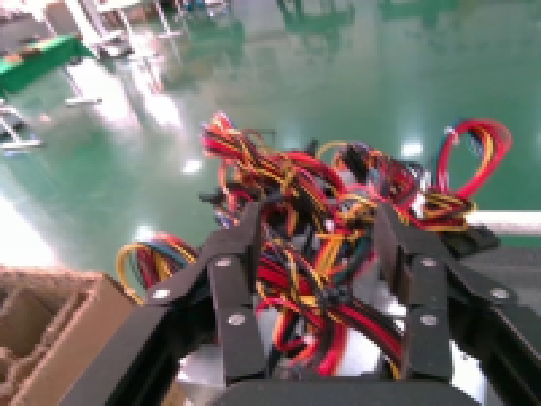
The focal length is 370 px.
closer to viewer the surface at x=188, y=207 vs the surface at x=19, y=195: the surface at x=188, y=207
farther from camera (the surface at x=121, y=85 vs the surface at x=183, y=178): the surface at x=121, y=85
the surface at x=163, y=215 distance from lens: 7.7ft
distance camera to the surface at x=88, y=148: 11.2ft
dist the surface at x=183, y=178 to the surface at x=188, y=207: 1.1ft
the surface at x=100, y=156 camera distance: 10.5ft
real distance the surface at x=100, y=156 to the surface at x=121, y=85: 5.9ft
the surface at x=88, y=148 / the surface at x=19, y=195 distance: 2.2ft
